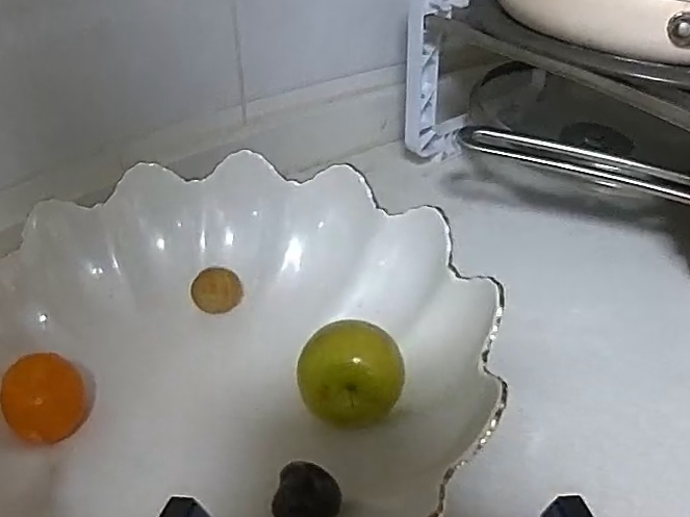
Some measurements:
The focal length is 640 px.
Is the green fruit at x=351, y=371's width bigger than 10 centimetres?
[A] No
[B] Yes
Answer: A
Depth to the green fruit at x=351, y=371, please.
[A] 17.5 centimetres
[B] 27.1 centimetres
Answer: B
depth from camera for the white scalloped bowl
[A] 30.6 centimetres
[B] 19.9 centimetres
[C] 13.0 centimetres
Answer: A
